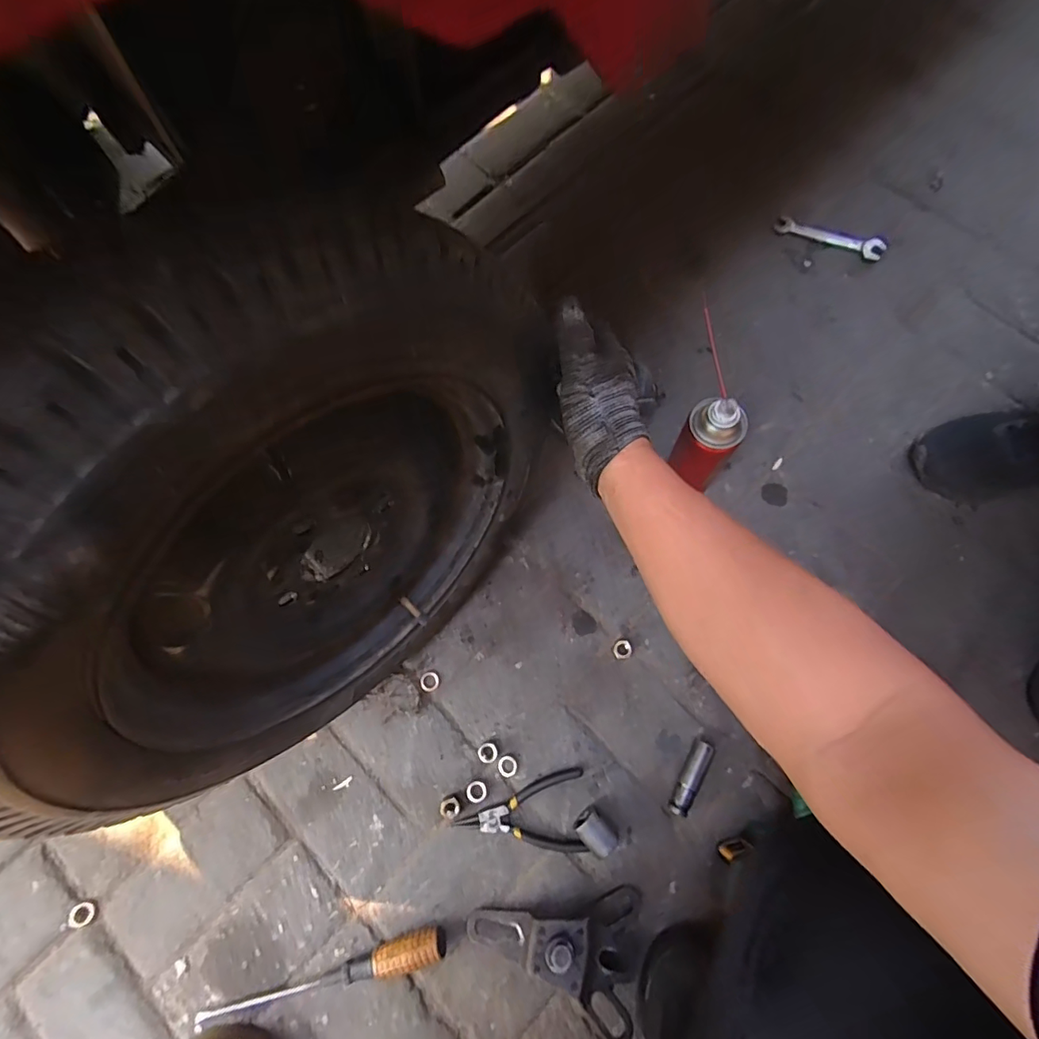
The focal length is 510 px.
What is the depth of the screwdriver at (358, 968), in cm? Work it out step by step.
Edge pixels: (197, 1033), (446, 939)
Physical size across the line of sight ≈ 26.3 cm
Size in pixels = √((446 - 197)² + (1033 - 939)²) = 266 px
Distance from the camera = focal length · physical size / size in pixels = 510 · 26.3 / 266 = 50.4 cm
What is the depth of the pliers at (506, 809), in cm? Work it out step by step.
Edge pixels: (451, 825), (583, 768)
Physical size across the line of sight ≈ 15.5 cm
Size in pixels = √((583 - 451)² + (825 - 768)²) = 144 px
Distance from the camera = focal length · physical size / size in pixels = 510 · 15.5 / 144 = 54.9 cm
